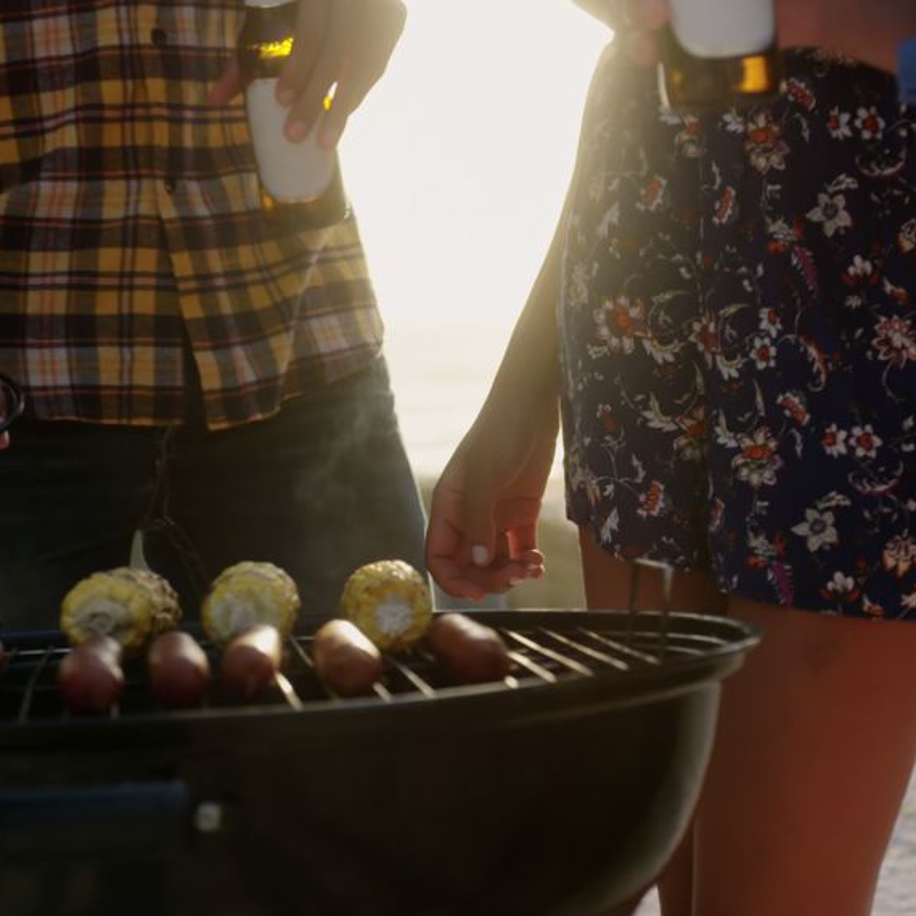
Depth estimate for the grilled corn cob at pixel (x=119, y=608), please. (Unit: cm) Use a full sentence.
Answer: From the lens, the grilled corn cob at pixel (x=119, y=608) is about 178.6 cm away.
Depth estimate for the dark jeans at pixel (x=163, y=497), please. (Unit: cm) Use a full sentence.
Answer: From the lens, the dark jeans at pixel (x=163, y=497) is about 228.4 cm away.
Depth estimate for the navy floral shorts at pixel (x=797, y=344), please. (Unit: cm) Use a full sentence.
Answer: From the lens, the navy floral shorts at pixel (x=797, y=344) is about 186.8 cm away.
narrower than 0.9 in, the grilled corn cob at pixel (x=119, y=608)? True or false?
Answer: false
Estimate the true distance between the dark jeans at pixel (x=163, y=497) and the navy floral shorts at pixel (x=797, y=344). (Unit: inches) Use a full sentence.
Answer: From the dark jeans at pixel (x=163, y=497) to the navy floral shorts at pixel (x=797, y=344) it is 25.9 in.
